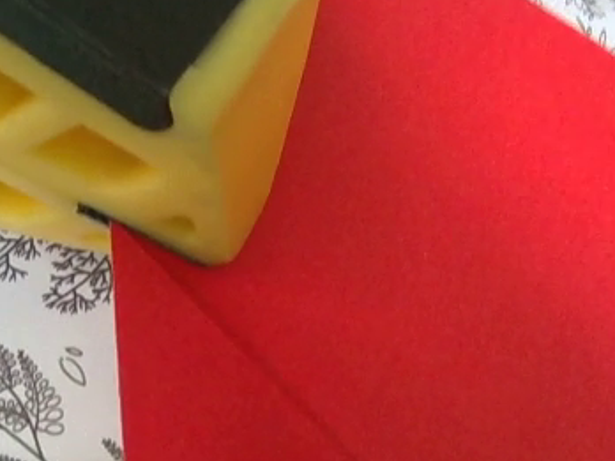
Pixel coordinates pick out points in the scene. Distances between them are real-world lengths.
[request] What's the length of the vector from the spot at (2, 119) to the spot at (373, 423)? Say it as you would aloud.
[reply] eight centimetres
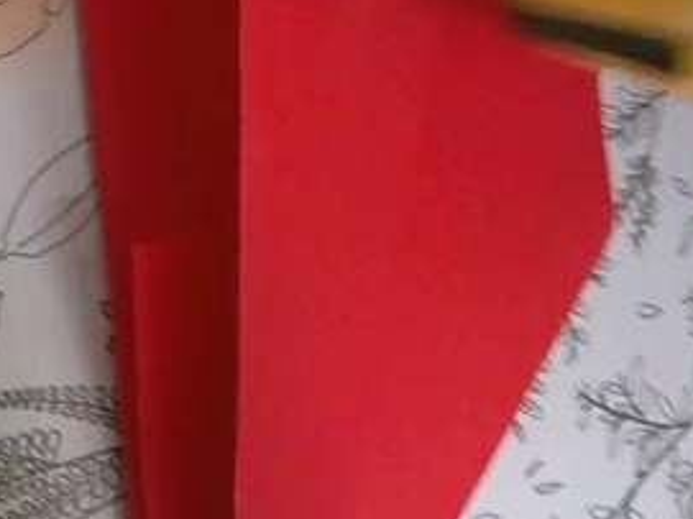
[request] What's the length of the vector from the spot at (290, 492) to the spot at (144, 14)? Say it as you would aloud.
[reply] six centimetres
